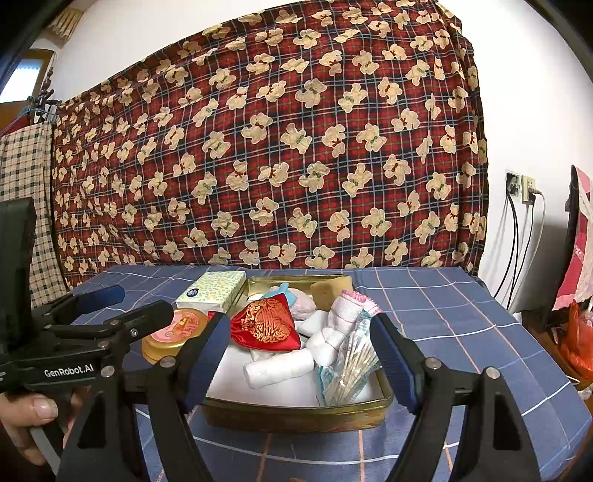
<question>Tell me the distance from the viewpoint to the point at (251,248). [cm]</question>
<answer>Depth: 59.6 centimetres.</answer>
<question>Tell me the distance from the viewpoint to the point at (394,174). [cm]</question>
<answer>Depth: 49.9 centimetres.</answer>
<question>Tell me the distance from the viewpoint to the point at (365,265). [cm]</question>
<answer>Depth: 58.7 centimetres.</answer>
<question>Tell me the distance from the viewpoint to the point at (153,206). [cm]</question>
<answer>Depth: 55.4 centimetres.</answer>
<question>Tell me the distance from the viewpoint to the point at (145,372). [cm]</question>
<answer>Depth: 6.5 centimetres.</answer>
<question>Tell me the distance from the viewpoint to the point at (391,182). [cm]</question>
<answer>Depth: 50.6 centimetres.</answer>
